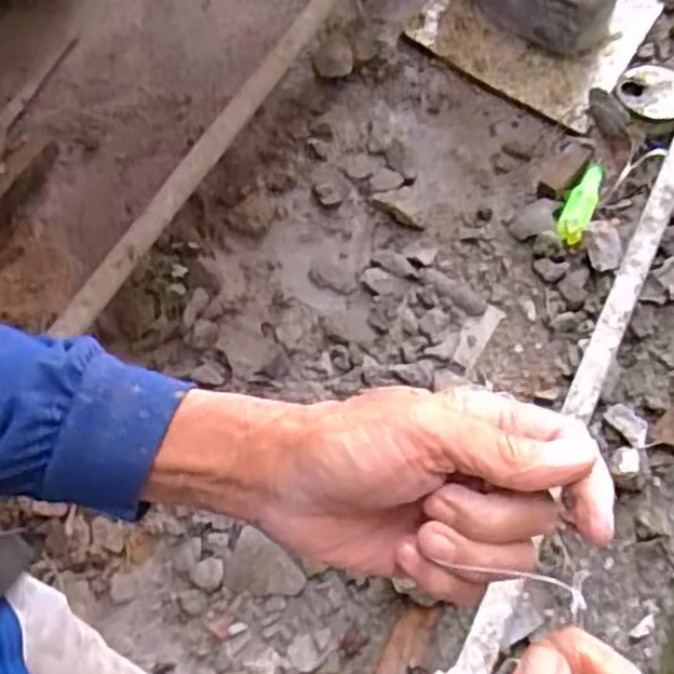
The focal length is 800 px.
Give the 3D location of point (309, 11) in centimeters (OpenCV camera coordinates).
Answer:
(-6.2, -73.0, 179.1)

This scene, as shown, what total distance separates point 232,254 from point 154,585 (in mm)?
661

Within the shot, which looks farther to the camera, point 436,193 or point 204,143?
point 436,193

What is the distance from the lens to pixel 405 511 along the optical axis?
34.0 centimetres

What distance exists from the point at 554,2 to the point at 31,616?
185.8cm

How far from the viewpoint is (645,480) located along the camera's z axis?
1.498 meters

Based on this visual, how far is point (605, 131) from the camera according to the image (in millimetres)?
1905

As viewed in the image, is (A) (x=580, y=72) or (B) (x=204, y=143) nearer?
(B) (x=204, y=143)

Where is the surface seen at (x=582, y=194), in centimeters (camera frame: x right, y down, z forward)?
(53.9, -31.2, 177.2)

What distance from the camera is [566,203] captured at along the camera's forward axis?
69.80 inches

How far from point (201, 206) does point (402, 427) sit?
1457mm

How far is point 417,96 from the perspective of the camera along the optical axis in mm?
1966

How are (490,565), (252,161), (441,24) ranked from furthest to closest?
(441,24) → (252,161) → (490,565)

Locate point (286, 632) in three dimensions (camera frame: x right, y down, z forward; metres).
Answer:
(-0.084, 0.493, 1.346)

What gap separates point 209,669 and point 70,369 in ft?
3.659

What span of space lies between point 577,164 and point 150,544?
125.4 cm

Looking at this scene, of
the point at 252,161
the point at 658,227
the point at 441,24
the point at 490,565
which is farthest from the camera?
the point at 441,24

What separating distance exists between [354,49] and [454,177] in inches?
17.41

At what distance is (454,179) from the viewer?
6.138ft

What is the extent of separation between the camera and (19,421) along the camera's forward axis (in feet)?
1.081

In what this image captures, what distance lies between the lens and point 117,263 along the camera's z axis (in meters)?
1.374

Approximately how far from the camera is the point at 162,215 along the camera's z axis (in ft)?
4.774

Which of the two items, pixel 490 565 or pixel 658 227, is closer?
pixel 490 565
